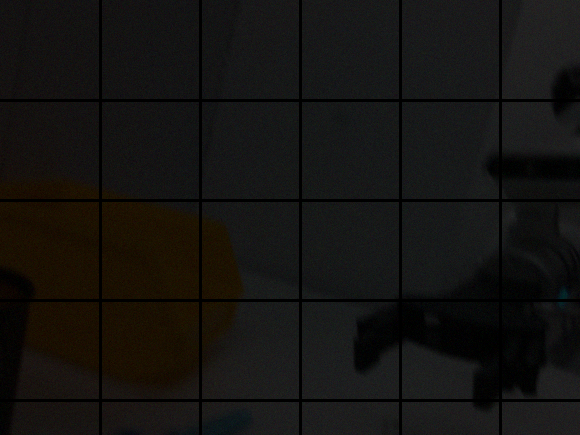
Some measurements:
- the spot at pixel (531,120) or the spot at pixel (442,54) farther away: The spot at pixel (531,120).
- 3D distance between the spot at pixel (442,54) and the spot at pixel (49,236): 58 cm.
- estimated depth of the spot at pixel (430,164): 79 cm.
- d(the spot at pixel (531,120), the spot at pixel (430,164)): 178 cm.
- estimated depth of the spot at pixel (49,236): 44 cm.
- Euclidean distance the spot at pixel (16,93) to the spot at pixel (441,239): 57 cm.
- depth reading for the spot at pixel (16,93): 49 cm.
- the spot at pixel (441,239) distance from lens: 80 cm.
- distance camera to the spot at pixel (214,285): 54 cm.
